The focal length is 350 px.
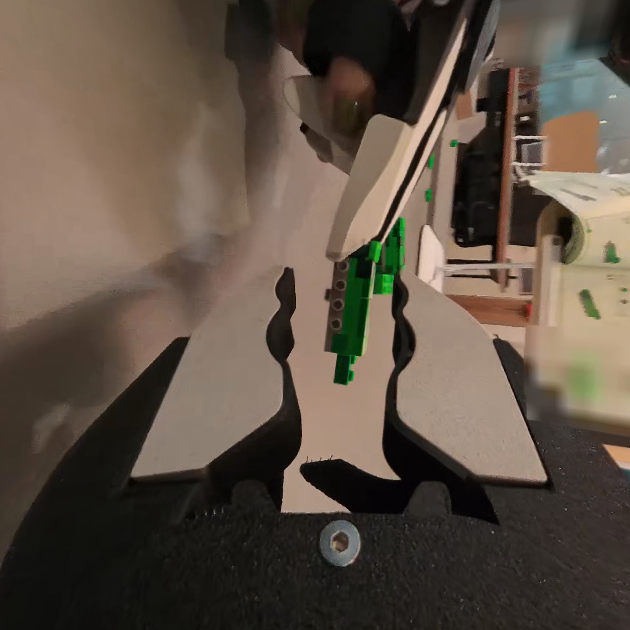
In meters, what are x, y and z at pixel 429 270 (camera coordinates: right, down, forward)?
(0.178, -0.068, 0.519)

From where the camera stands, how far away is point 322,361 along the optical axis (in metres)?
0.253

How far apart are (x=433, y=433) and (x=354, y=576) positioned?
0.029 meters

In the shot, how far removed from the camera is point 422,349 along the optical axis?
0.286 ft

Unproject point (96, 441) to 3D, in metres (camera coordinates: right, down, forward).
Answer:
(-0.040, 0.024, 0.071)

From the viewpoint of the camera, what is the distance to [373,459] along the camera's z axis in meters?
0.365

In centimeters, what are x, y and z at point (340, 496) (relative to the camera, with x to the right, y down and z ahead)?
(0.9, 5.6, 11.1)

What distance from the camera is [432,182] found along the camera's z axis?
51.4 centimetres

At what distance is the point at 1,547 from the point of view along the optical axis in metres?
0.104

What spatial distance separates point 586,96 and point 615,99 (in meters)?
0.275

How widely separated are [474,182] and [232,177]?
6.456ft

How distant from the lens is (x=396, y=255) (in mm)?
288

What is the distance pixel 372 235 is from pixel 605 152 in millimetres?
4622

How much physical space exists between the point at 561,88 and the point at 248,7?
198.21 inches

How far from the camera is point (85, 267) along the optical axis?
11.5 cm

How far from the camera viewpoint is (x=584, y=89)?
346.5cm

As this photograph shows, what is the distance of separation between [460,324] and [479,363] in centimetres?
1.5

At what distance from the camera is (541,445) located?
2.54 inches
